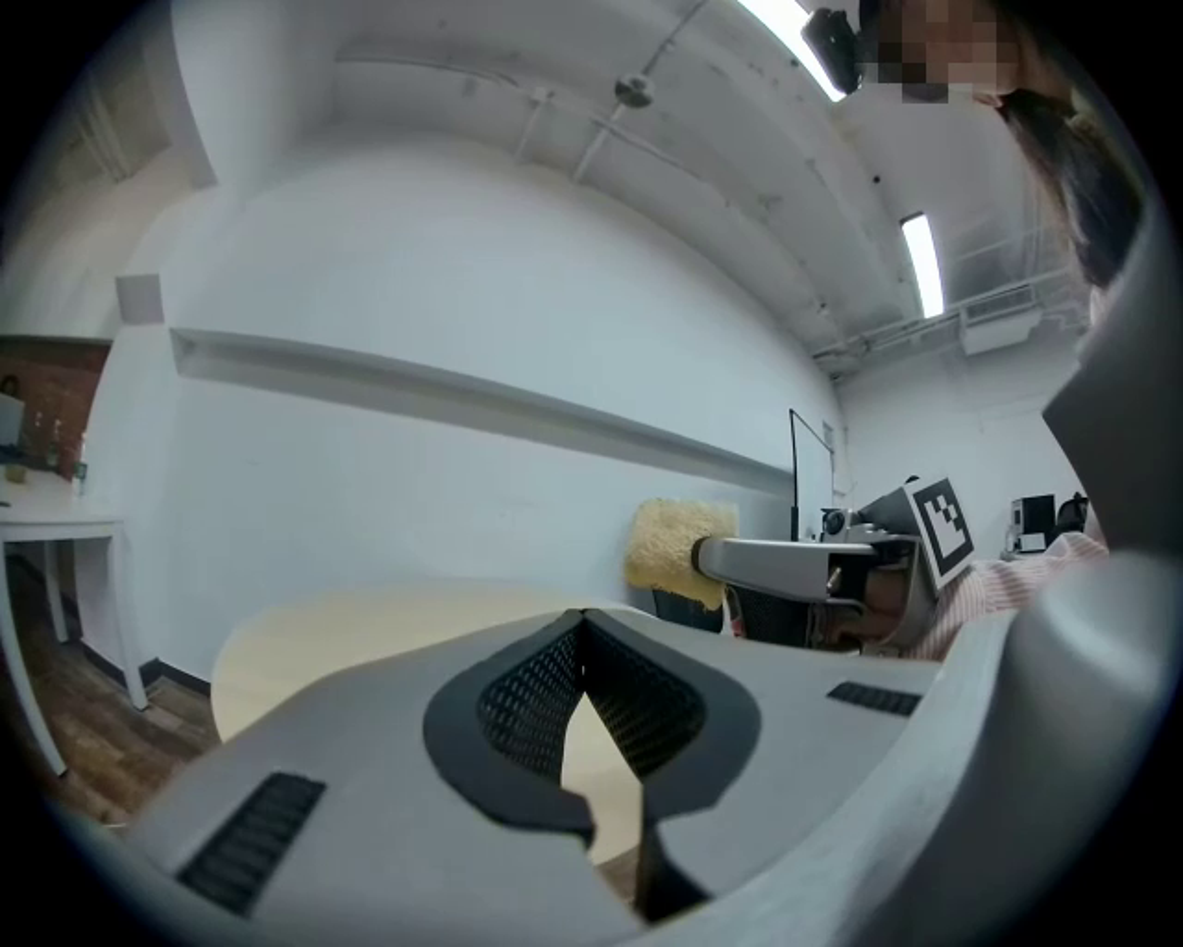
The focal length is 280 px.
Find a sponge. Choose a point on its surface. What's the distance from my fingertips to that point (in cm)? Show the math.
Where the fingertips would meet: pixel (608, 598), depth ~ 11.0 cm
Sponge: pixel (679, 550), depth ~ 16.0 cm
Ahead = object depth - fingertip depth = 16.0 - 11.0 = 5.0 cm
Right of the fingertips ~ 4.6 cm
Down from the fingertips ~ -0.5 cm
Total distance = sqrt(ahead**2 + right**2 + down**2) = sqrt(5.0**2 + 4.6**2 + (-0.5)**2) = 6.8 cm
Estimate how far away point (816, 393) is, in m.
2.290
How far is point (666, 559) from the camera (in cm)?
16.2
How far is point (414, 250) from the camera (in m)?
0.792
